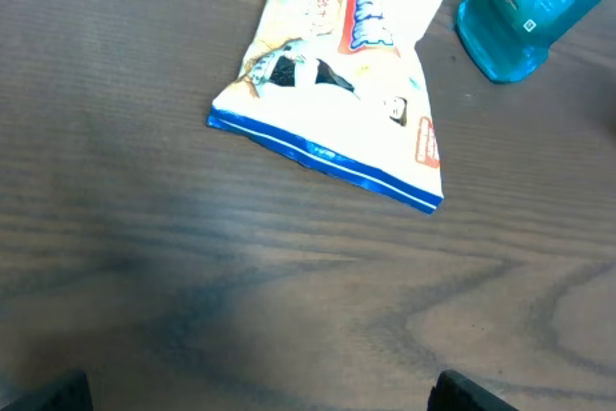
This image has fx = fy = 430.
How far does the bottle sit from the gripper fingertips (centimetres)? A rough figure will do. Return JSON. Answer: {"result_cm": 33}
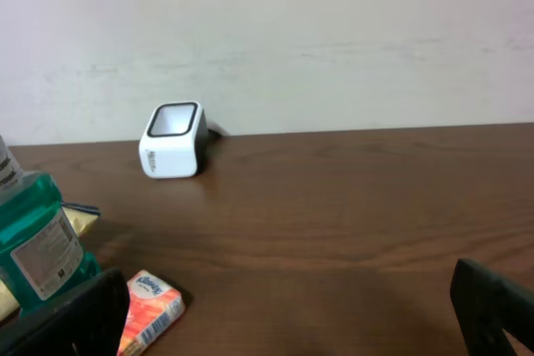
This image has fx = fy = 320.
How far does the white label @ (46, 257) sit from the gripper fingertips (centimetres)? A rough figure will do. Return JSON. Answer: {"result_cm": 26}
